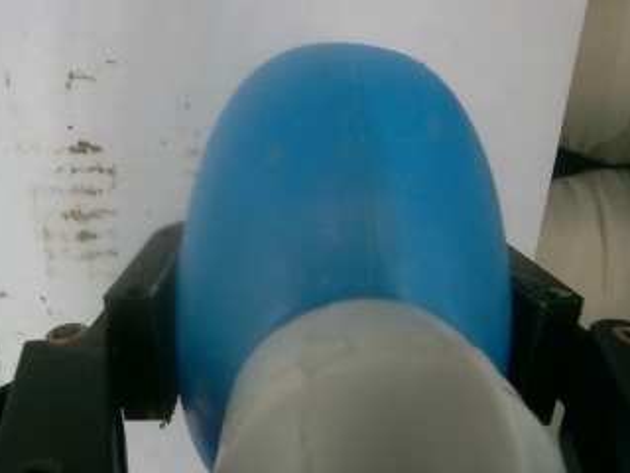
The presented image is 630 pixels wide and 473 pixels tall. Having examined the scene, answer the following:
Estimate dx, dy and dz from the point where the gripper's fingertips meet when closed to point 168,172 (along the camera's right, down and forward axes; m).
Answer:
(-0.074, -0.040, 0.098)

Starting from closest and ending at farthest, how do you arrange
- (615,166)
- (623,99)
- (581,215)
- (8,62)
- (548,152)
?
(8,62) → (548,152) → (623,99) → (581,215) → (615,166)

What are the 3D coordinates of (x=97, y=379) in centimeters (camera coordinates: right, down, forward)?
(-3.2, 2.1, 6.0)

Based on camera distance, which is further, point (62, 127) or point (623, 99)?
point (623, 99)

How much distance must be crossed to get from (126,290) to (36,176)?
0.582ft

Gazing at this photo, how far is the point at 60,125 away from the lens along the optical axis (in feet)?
0.66

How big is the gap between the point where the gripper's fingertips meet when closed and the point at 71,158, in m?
0.16

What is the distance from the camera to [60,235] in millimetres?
213

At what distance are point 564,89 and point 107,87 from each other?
226 millimetres

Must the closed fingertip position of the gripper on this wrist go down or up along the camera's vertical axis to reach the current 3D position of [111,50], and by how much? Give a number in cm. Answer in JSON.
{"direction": "up", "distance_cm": 9.7}

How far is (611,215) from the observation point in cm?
39.7

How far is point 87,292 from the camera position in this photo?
22.2cm

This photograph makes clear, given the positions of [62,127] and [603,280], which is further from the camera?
[603,280]

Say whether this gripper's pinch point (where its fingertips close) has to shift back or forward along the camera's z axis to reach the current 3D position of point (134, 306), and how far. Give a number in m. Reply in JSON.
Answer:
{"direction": "back", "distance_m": 0.044}

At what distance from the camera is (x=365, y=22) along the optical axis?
206 millimetres

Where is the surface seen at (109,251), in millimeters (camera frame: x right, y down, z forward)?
(-109, 8, 218)

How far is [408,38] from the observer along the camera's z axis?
209 millimetres

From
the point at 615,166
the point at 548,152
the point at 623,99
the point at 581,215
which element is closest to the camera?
the point at 548,152

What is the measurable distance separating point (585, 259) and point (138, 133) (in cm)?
37.3

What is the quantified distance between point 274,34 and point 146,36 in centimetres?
6.1

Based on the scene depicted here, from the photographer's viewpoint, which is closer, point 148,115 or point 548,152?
point 148,115

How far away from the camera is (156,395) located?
0.07 metres

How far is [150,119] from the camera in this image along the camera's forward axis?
0.20 meters

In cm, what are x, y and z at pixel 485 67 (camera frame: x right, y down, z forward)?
(8.3, -8.2, 21.6)

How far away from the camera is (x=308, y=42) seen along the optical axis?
205 millimetres

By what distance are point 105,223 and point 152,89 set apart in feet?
0.24

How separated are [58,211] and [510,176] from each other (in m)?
0.23
